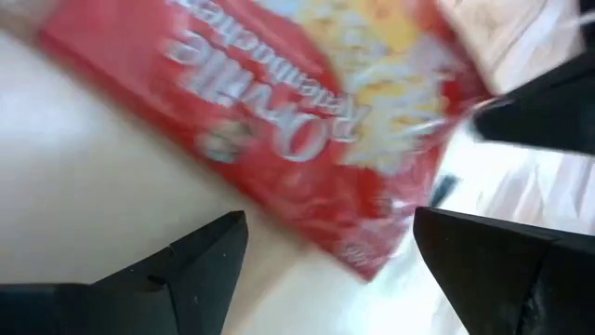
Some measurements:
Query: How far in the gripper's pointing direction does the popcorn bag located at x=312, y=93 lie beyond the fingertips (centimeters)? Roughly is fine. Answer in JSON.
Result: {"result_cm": 2}
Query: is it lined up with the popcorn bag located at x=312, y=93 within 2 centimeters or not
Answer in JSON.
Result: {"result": false}
